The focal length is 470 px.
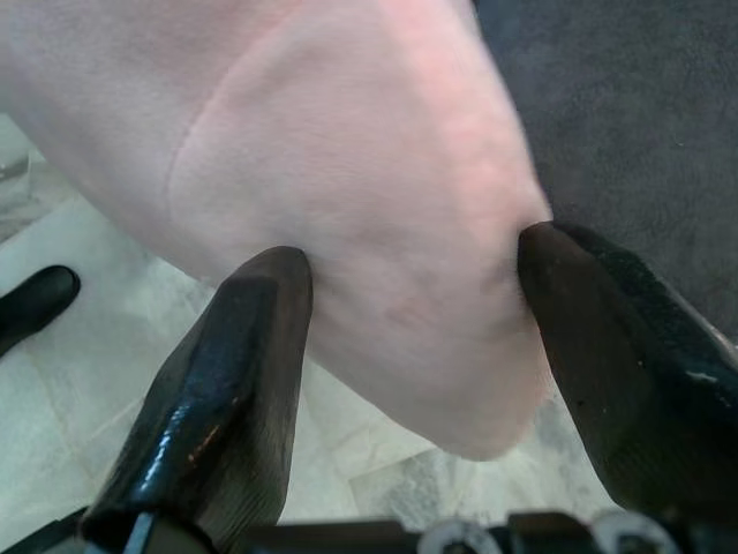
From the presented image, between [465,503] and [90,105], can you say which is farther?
[465,503]

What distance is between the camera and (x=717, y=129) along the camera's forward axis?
0.831 feet

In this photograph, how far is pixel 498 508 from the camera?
69.4cm

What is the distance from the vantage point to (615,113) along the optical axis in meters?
0.26

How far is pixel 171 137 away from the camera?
10.0 centimetres

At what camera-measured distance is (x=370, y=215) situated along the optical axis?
0.09 metres

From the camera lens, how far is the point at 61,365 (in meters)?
0.66

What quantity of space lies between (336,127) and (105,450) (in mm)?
715

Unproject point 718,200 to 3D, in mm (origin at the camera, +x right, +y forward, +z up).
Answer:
(186, 244, 34)

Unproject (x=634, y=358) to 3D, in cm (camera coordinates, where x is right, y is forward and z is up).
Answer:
(3.5, 6.1, -1.2)

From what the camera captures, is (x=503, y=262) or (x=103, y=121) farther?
(x=103, y=121)

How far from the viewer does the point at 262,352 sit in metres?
0.06

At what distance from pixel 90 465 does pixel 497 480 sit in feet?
1.91

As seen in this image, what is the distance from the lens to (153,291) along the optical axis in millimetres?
692

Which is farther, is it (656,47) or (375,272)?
(656,47)

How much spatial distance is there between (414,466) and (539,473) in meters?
0.20
